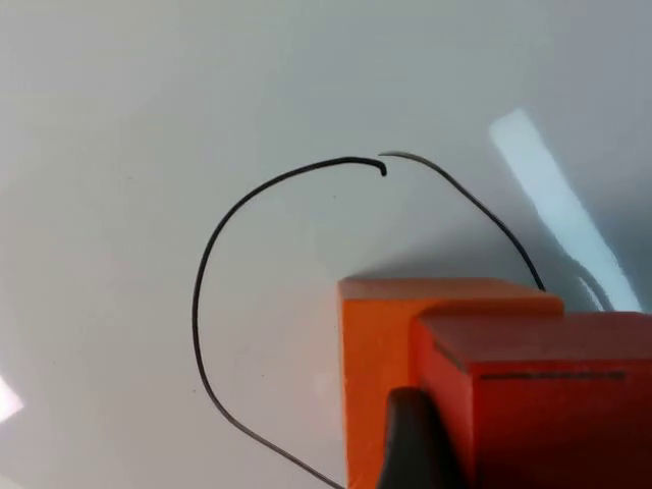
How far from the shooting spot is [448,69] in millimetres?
191

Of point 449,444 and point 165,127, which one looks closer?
point 449,444

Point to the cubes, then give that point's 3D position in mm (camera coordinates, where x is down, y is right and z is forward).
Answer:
(448,376), at (20, 19, 101)

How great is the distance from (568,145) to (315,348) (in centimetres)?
9.9

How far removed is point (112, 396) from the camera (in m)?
0.193

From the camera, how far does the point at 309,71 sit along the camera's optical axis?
0.627ft

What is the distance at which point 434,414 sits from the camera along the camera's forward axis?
101 mm

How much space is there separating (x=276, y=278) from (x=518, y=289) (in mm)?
73

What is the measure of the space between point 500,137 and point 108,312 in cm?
13.1

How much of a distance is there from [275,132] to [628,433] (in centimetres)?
13.3

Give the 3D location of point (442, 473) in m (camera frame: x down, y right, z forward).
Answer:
(0.028, 0.015, 0.081)

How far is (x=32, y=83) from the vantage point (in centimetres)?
19.2

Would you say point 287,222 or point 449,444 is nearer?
point 449,444

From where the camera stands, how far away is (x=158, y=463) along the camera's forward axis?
0.193 meters

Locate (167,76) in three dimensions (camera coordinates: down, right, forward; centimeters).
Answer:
(-5.4, -4.9, 19.2)

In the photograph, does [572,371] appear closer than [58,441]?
Yes

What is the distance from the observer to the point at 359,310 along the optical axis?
0.139 meters

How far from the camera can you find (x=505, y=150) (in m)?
0.191
